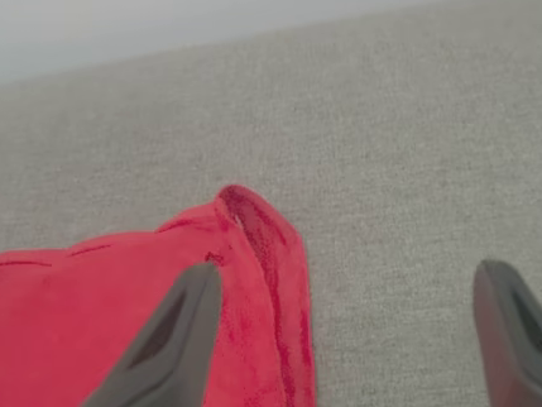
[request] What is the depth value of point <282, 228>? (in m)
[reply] 0.254 metres
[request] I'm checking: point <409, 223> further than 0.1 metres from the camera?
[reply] yes
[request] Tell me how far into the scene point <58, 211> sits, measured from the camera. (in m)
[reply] 0.306 metres
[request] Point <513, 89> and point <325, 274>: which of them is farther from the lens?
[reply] point <513, 89>
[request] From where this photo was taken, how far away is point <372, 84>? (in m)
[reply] 0.319 metres
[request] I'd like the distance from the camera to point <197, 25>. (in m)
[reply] 0.554 metres
